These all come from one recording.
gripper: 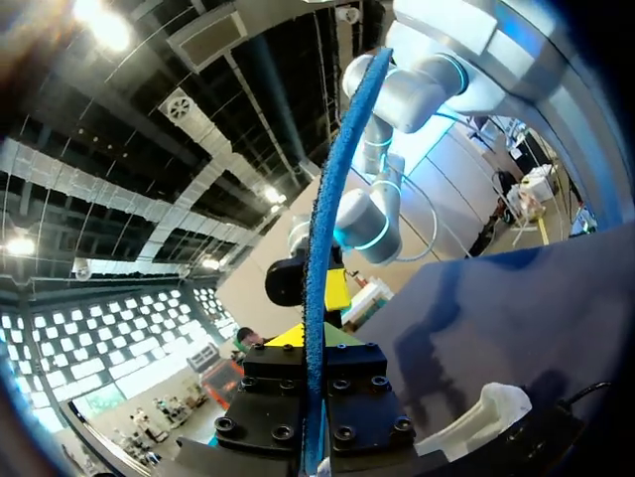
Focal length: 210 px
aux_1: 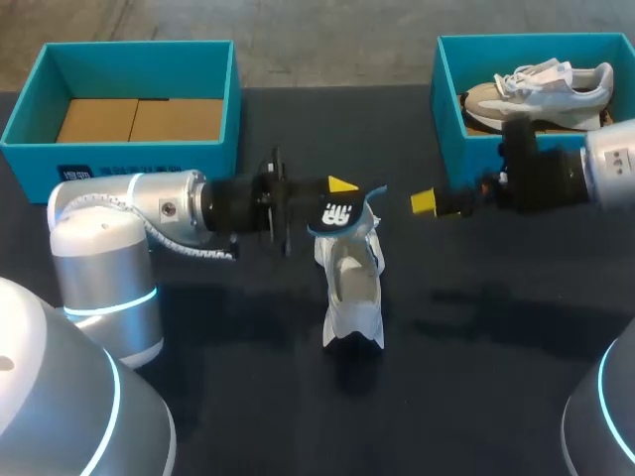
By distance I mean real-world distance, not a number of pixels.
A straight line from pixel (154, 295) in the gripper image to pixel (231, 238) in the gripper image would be 4.1 metres long.
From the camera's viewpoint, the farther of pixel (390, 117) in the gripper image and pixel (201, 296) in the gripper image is pixel (201, 296) in the gripper image.
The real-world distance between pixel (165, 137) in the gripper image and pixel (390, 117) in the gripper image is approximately 5.2 metres.
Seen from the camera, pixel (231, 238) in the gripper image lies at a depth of 7.1 metres.
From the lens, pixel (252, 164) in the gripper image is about 6.0 metres away.
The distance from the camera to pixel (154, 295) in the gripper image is 6.3 metres.
